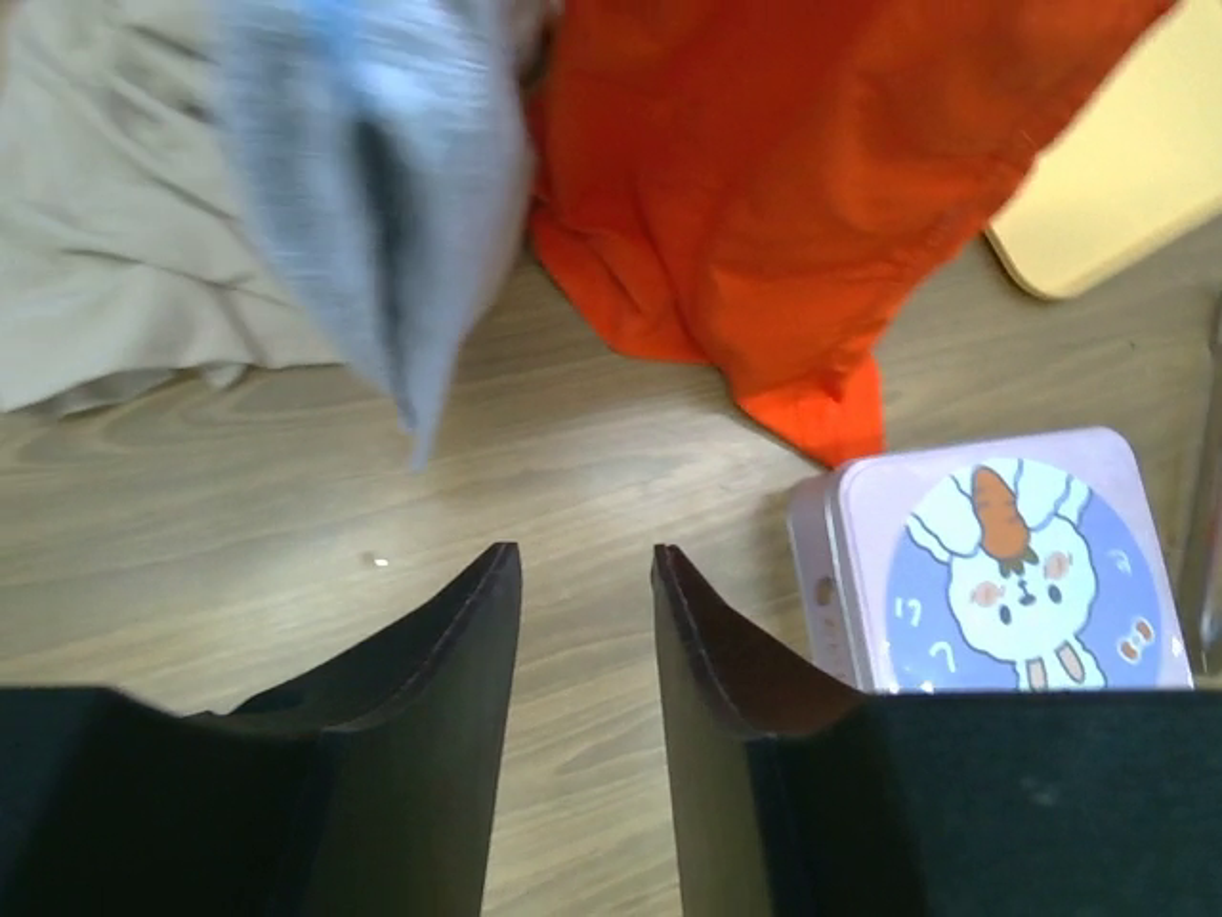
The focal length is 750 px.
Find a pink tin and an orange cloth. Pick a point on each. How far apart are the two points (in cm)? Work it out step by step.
Pink tin: at (995, 564), depth ~ 36.5 cm
Orange cloth: at (760, 170), depth ~ 26.7 cm
Offset across the image ~ 20.4 cm
Depth offset = 36.5 - 26.7 = 9.8 cm
Total distance = sqrt(offset across the image**2 + depth offset**2) = sqrt(20.4**2 + 9.8**2) = 22.6 cm
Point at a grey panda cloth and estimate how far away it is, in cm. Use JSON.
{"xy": [371, 113], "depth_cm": 9.3}
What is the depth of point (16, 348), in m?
0.32
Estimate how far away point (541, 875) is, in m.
0.36
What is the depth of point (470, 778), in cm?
10.3
